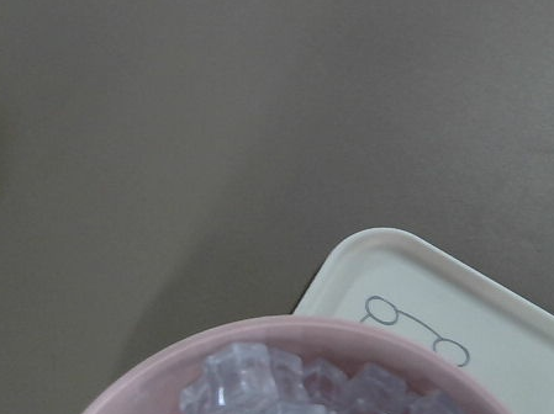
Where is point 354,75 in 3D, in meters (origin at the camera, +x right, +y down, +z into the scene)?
(0.046, -0.078, 0.340)

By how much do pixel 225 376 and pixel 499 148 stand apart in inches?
8.03

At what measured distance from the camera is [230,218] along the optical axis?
1.057 feet

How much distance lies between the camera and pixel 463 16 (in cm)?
34.5

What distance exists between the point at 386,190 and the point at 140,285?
147 mm

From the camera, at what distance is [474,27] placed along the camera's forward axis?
34.3 centimetres

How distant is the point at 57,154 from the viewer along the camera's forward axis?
340mm

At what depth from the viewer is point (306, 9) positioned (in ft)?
1.162

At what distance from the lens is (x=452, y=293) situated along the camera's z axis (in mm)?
299

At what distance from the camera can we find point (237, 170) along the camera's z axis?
33.0 centimetres

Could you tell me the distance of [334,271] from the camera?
0.301 m

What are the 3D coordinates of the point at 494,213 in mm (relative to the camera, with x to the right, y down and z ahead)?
(121, 4, 311)

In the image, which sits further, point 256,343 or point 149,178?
point 149,178

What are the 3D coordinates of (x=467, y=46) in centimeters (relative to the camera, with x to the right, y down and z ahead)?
(11.4, -9.6, 34.0)

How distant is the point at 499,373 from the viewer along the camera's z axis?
0.938ft

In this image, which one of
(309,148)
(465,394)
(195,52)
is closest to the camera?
(465,394)

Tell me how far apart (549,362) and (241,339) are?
171 mm

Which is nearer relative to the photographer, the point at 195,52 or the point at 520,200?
the point at 520,200

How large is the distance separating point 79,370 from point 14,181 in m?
0.116

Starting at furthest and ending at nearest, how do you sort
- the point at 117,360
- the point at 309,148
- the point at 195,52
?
the point at 195,52 > the point at 309,148 > the point at 117,360

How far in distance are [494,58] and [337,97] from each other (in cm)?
9.6

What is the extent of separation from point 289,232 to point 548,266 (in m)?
0.142
